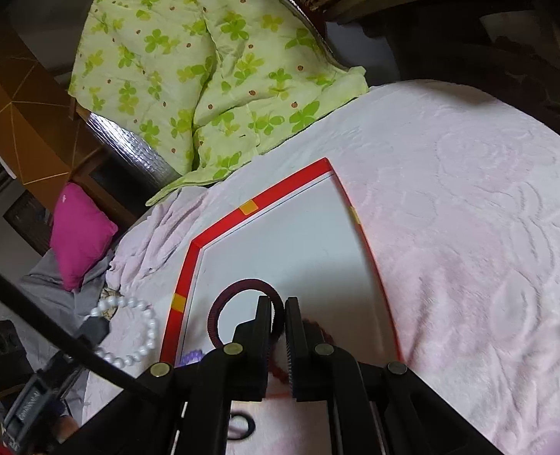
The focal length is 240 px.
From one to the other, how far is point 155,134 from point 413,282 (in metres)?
0.955

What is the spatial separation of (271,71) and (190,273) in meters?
0.638

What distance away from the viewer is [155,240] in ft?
1.852

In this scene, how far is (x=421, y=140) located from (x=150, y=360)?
529 millimetres

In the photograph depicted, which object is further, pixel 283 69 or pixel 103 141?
pixel 103 141

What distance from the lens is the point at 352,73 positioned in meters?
0.495

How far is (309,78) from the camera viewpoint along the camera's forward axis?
63.1cm

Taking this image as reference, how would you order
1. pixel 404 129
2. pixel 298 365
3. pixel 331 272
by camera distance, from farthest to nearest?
1. pixel 404 129
2. pixel 331 272
3. pixel 298 365

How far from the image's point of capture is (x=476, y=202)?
16.7 cm

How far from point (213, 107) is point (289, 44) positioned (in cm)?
33.4

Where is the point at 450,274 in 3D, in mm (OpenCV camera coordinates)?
(138, 36, 151)

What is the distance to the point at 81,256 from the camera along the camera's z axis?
676mm

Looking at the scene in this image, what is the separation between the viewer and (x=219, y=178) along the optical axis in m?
0.643

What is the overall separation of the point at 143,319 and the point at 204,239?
223 mm

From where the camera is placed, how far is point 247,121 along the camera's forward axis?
0.679 metres

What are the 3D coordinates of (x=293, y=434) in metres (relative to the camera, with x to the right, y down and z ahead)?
(0.012, 0.161, 0.132)

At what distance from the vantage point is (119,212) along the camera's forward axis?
86.4cm

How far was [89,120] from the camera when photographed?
755mm

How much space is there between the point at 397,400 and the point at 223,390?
54mm

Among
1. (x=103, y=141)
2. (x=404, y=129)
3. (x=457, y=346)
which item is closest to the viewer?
(x=457, y=346)

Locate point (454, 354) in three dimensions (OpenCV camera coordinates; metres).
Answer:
(0.121, 0.084, 0.111)

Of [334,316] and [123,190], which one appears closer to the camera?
[334,316]

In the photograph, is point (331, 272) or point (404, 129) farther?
point (404, 129)
